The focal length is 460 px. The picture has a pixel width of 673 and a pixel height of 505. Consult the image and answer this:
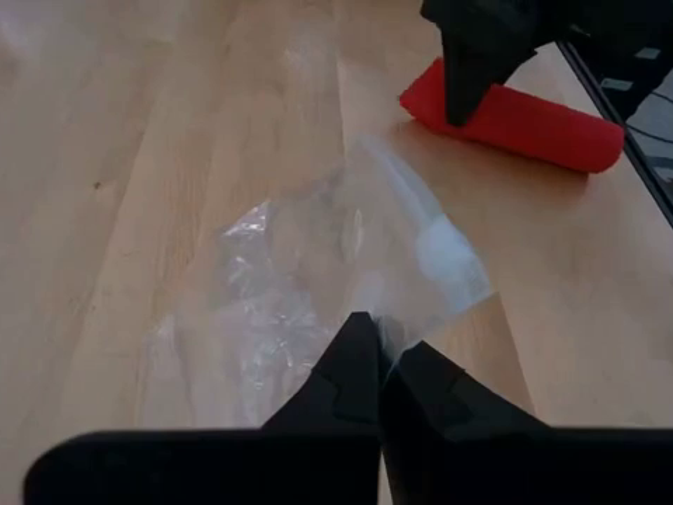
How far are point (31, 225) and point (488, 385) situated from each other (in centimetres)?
24.7

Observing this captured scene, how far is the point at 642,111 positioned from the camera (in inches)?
83.92

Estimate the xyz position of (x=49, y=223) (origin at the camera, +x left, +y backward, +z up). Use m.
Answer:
(0.149, -0.234, 0.015)

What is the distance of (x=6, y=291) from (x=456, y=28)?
0.844ft

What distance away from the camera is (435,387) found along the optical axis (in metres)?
0.069

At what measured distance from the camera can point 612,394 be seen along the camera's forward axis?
0.239 meters

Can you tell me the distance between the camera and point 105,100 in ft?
0.979

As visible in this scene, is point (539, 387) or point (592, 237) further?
point (592, 237)

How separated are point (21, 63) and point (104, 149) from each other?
0.340 feet

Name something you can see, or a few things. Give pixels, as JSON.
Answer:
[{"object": "clear bag", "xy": [304, 302]}]

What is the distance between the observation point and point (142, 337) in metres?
0.208

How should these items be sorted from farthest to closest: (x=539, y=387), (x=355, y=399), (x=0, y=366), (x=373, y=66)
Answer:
(x=373, y=66) → (x=539, y=387) → (x=0, y=366) → (x=355, y=399)

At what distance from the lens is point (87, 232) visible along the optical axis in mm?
235

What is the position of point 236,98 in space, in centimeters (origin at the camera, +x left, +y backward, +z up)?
(7.2, -32.5, 11.0)

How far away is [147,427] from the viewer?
185 millimetres

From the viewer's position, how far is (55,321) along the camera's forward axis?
0.669 feet

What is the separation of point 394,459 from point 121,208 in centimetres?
21.9

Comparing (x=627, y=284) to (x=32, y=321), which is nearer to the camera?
(x=32, y=321)
